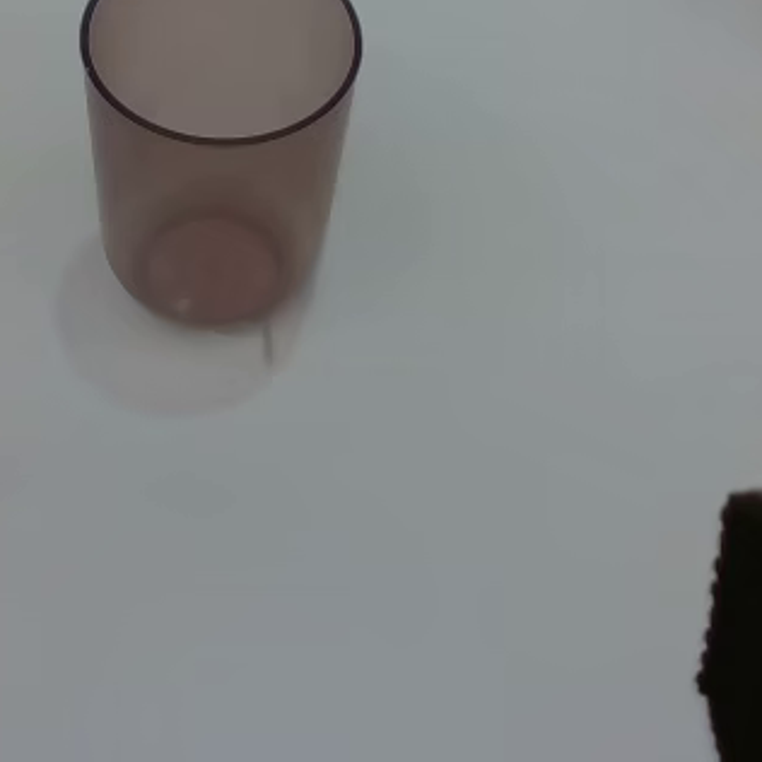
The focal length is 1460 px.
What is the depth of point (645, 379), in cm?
39.1
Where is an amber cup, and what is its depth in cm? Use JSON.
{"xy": [220, 39], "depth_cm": 37.1}
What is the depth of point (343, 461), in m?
0.373
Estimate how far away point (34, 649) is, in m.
0.341
